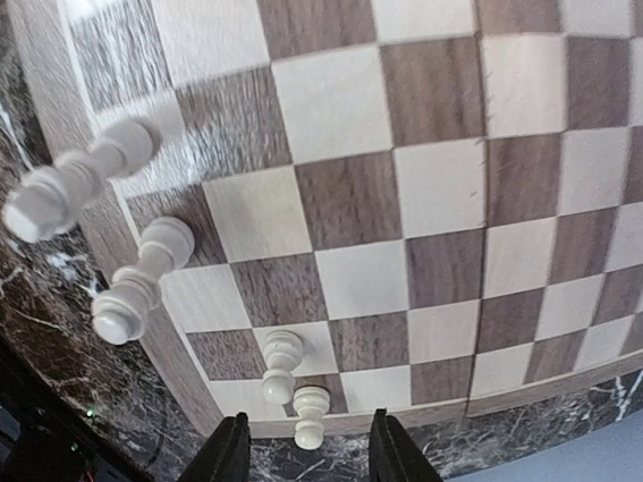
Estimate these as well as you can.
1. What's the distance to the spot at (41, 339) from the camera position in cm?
19.6 centimeters
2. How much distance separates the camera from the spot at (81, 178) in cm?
7.8 centimeters
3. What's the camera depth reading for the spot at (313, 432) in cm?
14.5 centimeters
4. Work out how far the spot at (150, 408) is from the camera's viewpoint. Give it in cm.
22.3 centimeters
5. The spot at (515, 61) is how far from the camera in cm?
9.5 centimeters
